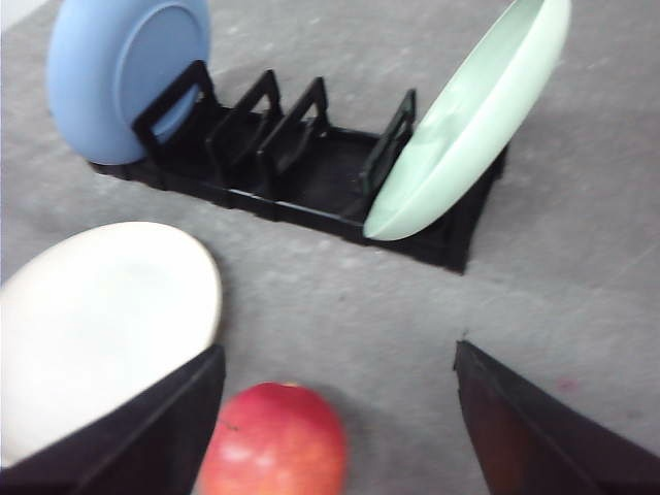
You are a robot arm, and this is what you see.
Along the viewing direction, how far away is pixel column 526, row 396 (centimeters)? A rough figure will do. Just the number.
9
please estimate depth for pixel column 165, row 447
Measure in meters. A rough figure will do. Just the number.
0.09
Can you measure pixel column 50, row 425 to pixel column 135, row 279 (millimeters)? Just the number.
125
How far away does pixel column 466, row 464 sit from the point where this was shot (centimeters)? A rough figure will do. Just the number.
28
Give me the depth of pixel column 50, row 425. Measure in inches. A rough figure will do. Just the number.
13
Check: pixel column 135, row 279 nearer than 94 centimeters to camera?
Yes.
